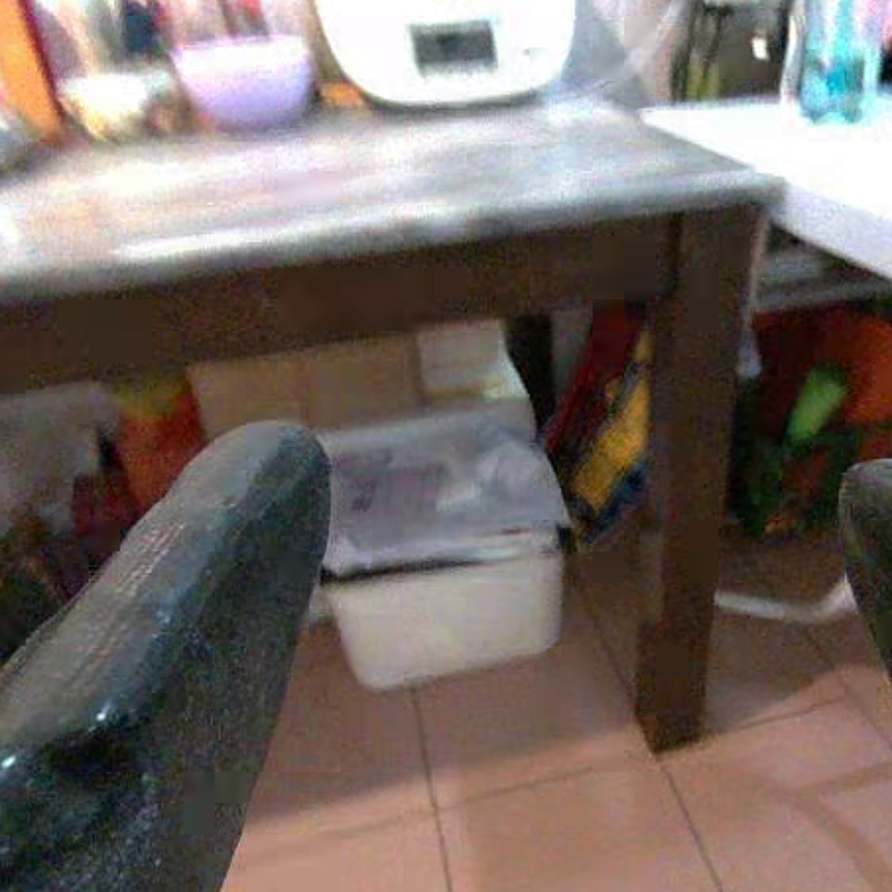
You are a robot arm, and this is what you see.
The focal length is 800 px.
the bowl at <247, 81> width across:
12.5cm.
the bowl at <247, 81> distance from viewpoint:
80.1cm.
